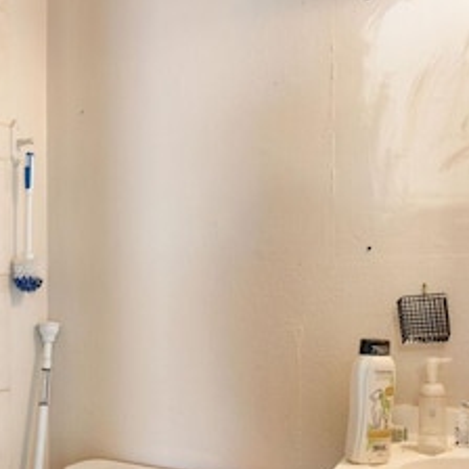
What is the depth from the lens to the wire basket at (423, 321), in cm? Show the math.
Edges: (396, 317), (450, 317)
True size parallel to the image plane ≈ 11.0 cm
Apparent size = 450 - 396 = 54 px
Focal length ≈ 610 px
Depth = focal length · true size / apparent size = 610 · 11.0 / 54 = 124.3 cm
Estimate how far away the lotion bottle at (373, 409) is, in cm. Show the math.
Edges: (379, 338), (367, 464)
True size parallel to the image plane ≈ 23.9 cm
Apparent size = √((379 - 367)² + (464 - 338)²) = 127 px
Depth = focal length · true size / apparent size = 610 · 23.9 / 127 = 114.8 cm
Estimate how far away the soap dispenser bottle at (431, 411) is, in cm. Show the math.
Edges: (433, 356), (433, 454)
True size parallel to the image plane ≈ 19.2 cm
Apparent size = 454 - 356 = 98 px
Depth = focal length · true size / apparent size = 610 · 19.2 / 98 = 119.5 cm
